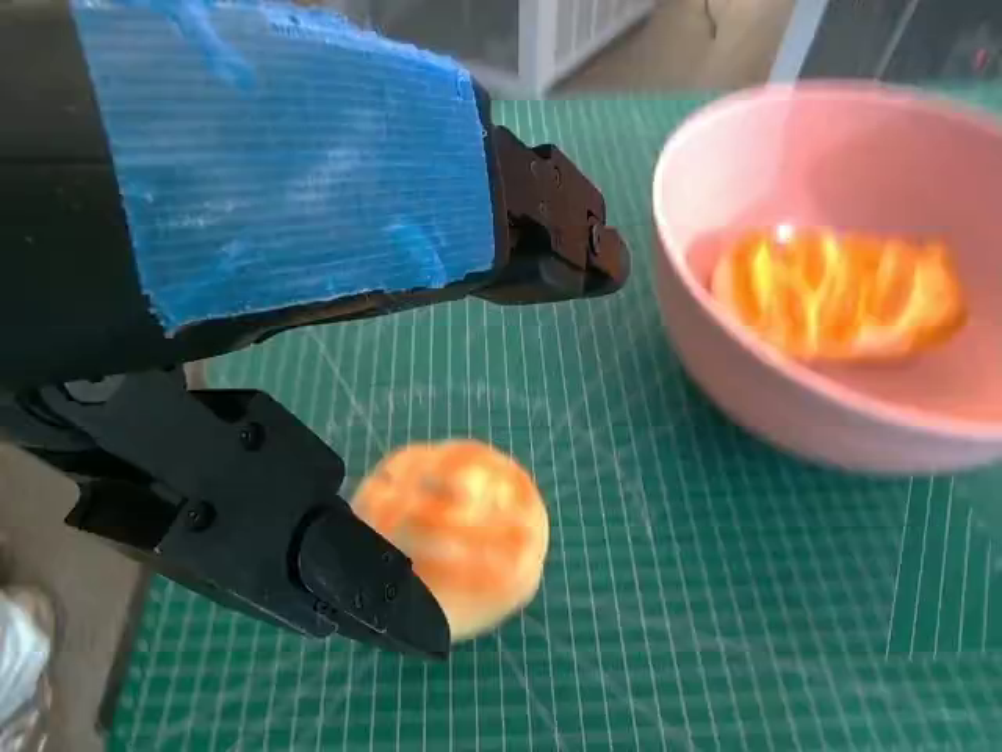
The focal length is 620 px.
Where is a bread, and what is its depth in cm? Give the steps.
Location: (457, 505)
Opposite edges: (407, 447), (525, 603)
Span in the image = √((525 - 407)² + (603 - 447)²) = 196 px
Physical span ≈ 7.2 cm
Distance = focal length × physical span / span in the image = 620 × 7.2 / 196 = 22.8 cm
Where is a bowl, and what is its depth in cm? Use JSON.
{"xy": [868, 157], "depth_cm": 30.7}
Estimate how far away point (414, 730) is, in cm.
22.2
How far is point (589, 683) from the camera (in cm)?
23.0
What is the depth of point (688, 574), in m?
0.253
